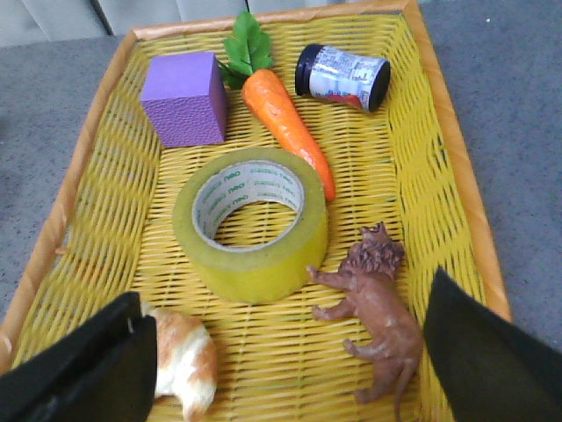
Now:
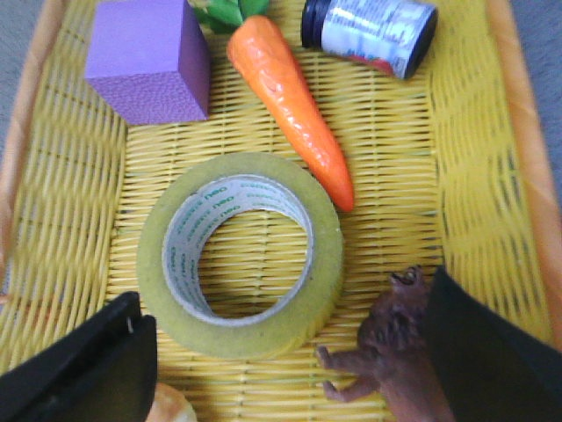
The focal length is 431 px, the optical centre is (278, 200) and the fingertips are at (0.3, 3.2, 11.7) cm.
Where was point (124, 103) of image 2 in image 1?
[164, 125]
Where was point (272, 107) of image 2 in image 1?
[273, 127]
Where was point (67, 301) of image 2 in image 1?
[107, 265]
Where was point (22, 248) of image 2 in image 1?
[79, 220]
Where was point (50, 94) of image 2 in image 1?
[110, 117]
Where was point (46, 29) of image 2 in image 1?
[113, 72]
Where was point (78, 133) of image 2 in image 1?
[127, 146]
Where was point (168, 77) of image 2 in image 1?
[200, 101]
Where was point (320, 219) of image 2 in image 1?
[309, 184]
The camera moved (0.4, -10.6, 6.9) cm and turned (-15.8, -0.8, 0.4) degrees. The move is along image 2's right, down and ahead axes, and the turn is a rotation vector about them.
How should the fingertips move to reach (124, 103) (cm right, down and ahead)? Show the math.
Same point in image 1: (164, 125)
Lens distortion: small
With the camera's turn undone = (164, 125) rotated by (15.8, 0.8, -0.4) degrees = (159, -6)
Disparity in y = -6 - 103 = -109 px
Pixels from centre = -6 - 200 = -206 px
Depth = (focal length · move down - pixels from centre · move ahead) / disparity = (431 · (-10.6) - (-206) · 6.9) / (-109) = (-4568.6 - (-1421.4)) / (-109) = -3147.2 / (-109) = 28.9 cm
Right of the camera = (x - centre x) · depth / focal length = (124 - 278) · 28.9 / 431 = -10.3 cm
Down from the camera = (y - centre y) · depth / focal length = (103 - 200) · 28.9 / 431 = -6.5 cm
Offset = (right, down, depth) - fingertips = (-10.3, -6.5, 28.9) - (0.3, 3.2, 11.7) = (-10.6, -9.7, 17.2) cm
Would closing now pinch that exact spot? no
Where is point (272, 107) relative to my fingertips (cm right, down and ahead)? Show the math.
Same point in image 1: (273, 127)
Lens distortion: small
With the camera's turn undone = (273, 127) rotated by (15.8, 0.8, -0.4) degrees = (278, -5)
Disparity in y = -5 - 107 = -112 px
Pixels from centre = -5 - 200 = -205 px
Depth = (focal length · move down - pixels from centre · move ahead) / disparity = (431 · (-10.6) - (-205) · 6.9) / (-112) = (-4568.6 - (-1414.5)) / (-112) = -3154.1 / (-112) = 28.2 cm
Right of the camera = (x - centre x) · depth / focal length = (272 - 278) · 28.2 / 431 = -0.4 cm
Down from the camera = (y - centre y) · depth / focal length = (107 - 200) · 28.2 / 431 = -6.1 cm
Offset = (right, down, depth) - fingertips = (-0.4, -6.1, 28.2) - (0.3, 3.2, 11.7) = (-0.7, -9.3, 16.5) cm
Would closing now pinch that exact spot? no
